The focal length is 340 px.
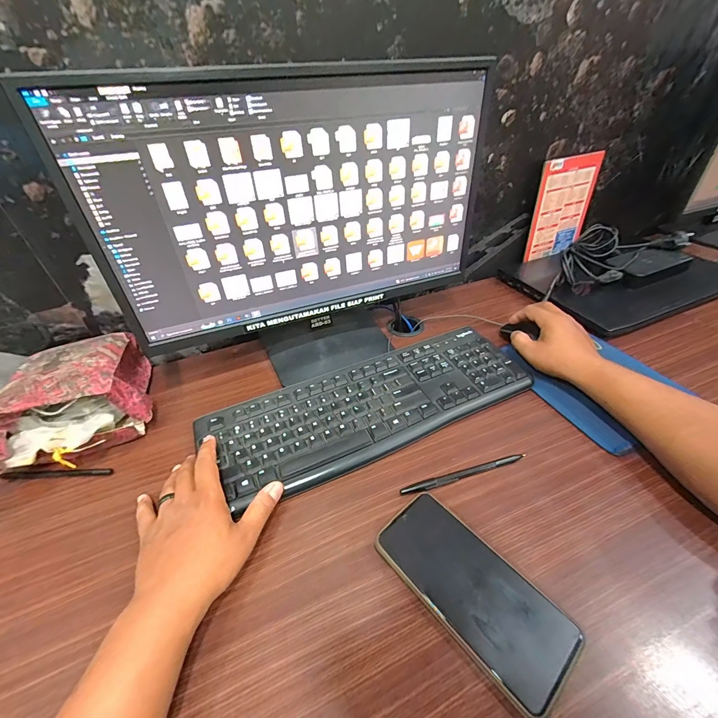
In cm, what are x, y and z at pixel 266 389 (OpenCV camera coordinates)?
(-13.8, 4.5, 51.2)

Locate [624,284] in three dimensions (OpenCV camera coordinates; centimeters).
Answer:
(49.1, -13.8, 63.7)

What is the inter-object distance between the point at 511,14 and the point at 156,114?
20.11 inches

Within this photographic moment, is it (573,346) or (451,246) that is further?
(451,246)

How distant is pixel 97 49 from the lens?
1.183 ft

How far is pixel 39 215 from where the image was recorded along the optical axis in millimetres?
419

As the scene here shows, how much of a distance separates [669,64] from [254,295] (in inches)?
34.67

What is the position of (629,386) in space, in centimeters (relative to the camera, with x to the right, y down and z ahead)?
(31.1, 3.1, 39.5)

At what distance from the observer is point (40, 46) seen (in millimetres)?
345

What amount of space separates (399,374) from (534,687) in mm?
330

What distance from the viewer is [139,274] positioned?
40.4cm

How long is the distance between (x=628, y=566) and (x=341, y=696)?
0.898ft

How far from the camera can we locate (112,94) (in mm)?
313

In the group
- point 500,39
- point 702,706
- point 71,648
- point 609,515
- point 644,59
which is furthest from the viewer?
point 644,59

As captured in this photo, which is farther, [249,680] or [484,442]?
[484,442]

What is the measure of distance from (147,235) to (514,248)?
673mm

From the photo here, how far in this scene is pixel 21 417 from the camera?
405 millimetres

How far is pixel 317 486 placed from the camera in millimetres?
385

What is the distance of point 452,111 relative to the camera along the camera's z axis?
0.436 m

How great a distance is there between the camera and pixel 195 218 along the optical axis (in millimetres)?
393

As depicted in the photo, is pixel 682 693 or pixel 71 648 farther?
pixel 71 648

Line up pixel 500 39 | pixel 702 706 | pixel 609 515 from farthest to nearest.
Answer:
pixel 500 39 > pixel 609 515 > pixel 702 706

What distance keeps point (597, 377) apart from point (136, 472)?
1.867 feet
